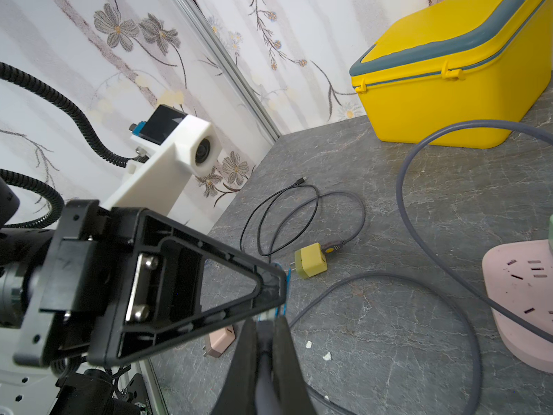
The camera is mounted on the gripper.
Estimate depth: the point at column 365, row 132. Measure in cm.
55.1 cm

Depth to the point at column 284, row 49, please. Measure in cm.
62.6 cm

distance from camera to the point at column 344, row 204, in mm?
442 mm

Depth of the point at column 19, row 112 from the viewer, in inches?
18.3 in

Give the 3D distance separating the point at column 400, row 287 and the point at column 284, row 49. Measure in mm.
604 mm

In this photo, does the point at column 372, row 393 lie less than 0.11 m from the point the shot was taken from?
no

